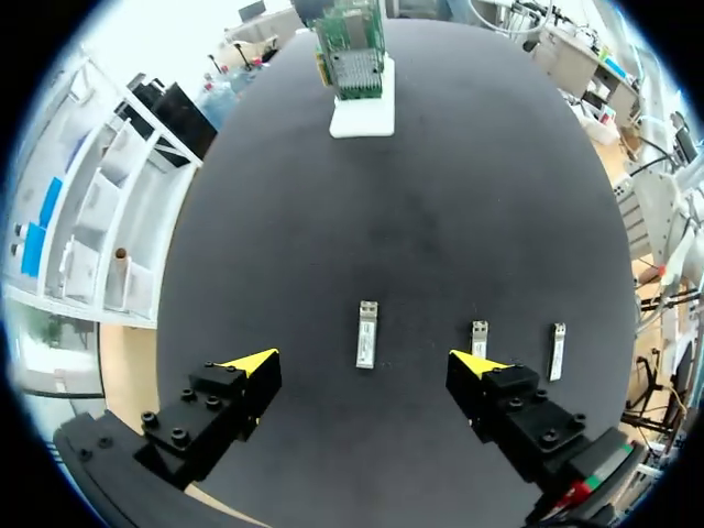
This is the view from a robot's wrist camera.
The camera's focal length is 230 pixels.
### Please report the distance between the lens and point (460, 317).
~0.181 meters.

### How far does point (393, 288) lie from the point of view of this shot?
~0.196 meters.

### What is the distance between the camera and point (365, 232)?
~0.214 meters.

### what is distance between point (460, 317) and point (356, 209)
~0.139 meters.

